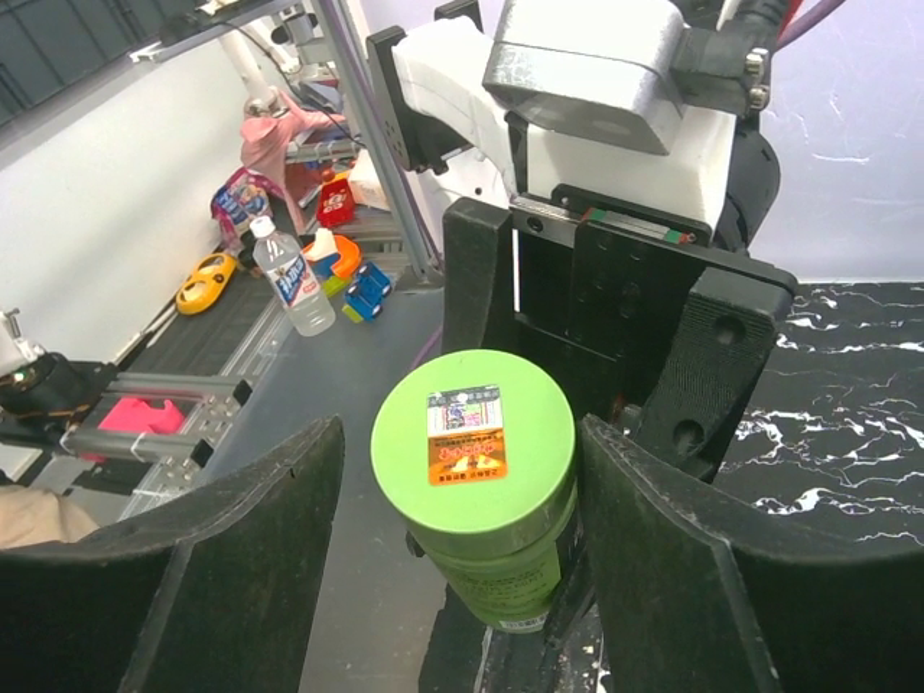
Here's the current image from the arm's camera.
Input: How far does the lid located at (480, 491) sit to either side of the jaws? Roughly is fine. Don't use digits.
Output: Five millimetres to the right.
